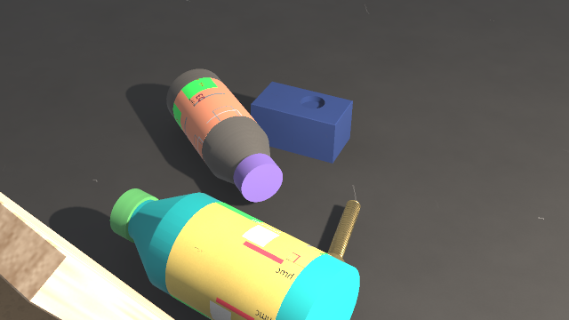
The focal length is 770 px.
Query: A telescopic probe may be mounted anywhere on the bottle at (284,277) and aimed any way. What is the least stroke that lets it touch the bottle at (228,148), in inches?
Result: About 1.5 inches
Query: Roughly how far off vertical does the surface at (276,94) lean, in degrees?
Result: About 90°
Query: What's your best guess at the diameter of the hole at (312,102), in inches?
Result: About 0.7 inches
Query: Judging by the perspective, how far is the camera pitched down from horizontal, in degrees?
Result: About 36°
